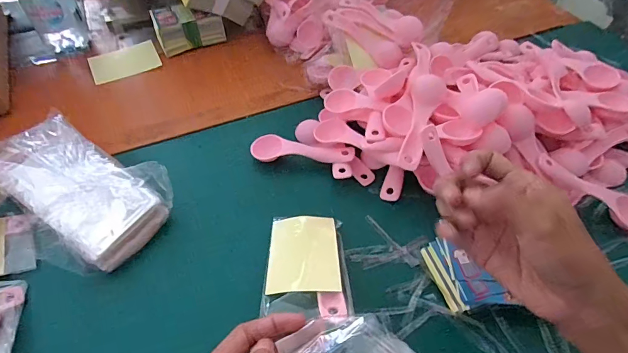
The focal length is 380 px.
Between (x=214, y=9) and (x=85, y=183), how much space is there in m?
0.310

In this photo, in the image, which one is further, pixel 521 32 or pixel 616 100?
pixel 521 32

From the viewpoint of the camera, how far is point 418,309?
32.4 cm

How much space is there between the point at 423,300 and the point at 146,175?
284 millimetres

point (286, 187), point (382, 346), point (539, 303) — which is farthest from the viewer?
point (286, 187)

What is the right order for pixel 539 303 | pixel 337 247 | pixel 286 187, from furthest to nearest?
pixel 286 187 > pixel 337 247 > pixel 539 303

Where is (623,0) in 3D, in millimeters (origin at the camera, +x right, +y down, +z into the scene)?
(765, -435, 975)

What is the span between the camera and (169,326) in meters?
0.354

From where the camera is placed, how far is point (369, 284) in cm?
33.9

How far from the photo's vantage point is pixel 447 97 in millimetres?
401

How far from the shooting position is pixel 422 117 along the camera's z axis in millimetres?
386

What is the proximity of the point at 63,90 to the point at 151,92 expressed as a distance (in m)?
0.119

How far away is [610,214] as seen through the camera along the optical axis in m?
0.374

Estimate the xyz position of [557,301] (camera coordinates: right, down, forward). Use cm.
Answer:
(14.8, 7.6, 23.7)

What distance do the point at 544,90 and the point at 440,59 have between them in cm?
11.2

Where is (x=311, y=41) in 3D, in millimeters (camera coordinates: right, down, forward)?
(-4, -192, 539)

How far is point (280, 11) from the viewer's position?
529 mm

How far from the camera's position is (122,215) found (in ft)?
1.144

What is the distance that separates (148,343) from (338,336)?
19.5cm

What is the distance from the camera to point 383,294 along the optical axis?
333 millimetres

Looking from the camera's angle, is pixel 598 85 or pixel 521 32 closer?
pixel 598 85

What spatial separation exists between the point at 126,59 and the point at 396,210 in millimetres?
429

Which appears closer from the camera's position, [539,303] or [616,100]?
[539,303]
